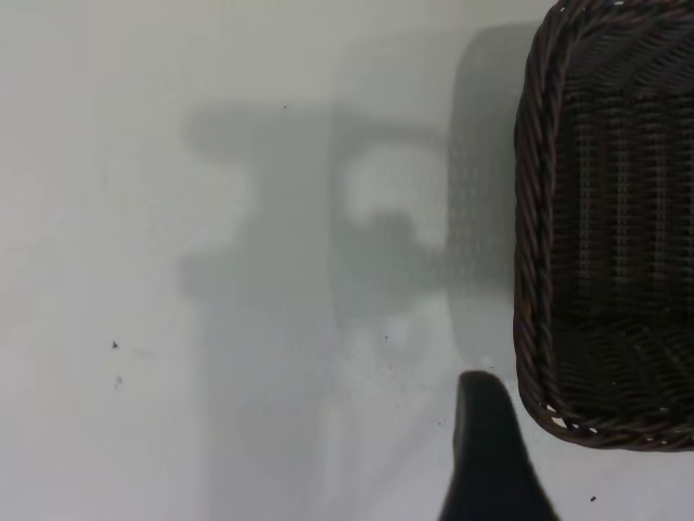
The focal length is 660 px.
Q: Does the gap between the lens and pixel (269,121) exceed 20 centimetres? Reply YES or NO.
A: YES
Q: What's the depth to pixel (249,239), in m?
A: 0.379
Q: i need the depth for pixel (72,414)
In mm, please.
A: 381
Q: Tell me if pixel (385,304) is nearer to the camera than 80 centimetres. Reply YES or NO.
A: YES
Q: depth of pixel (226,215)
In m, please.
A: 0.376
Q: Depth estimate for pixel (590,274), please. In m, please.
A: 0.380
